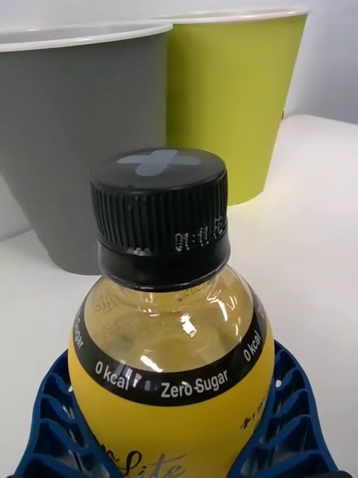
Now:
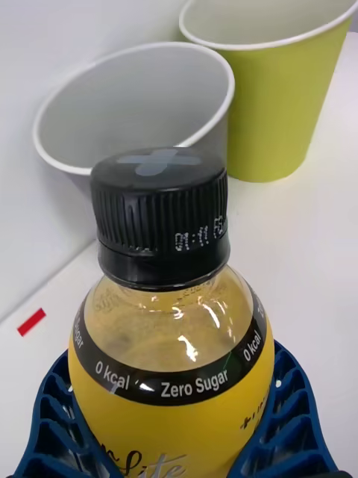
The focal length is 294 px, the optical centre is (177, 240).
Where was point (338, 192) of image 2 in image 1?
[295, 219]
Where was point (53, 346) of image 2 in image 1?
out of view
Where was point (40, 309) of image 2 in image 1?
out of view
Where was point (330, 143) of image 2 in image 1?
[290, 180]
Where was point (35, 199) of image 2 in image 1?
out of view
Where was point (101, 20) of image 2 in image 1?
out of view
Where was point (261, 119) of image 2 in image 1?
[213, 115]
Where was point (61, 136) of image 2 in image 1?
out of view
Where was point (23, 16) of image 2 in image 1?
out of view
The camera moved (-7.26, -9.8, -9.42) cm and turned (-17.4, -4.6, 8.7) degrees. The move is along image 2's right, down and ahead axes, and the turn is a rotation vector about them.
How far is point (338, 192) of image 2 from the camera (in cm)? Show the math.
Match in image 1: (295, 219)
Lens distortion: small
Corrected for the turn = (295, 219) rotated by (17.4, 4.6, -8.7) degrees = (322, 99)
Parallax in y = 99 − 192 = -93 px
Pixels from centre = 99 − 240 = -141 px
Depth = (focal length × move down − pixels from centre × move ahead) / parallax = (294 × (-9.8) − (-141) × (-9.42)) / (-93) = (-2881.2 − 1328.22) / (-93) = -4209.42 / (-93) = 45.3 cm
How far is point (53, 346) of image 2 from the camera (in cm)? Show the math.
Match in image 1: out of view, so can't triangulate
Depth by eye ≈ 42.5 cm
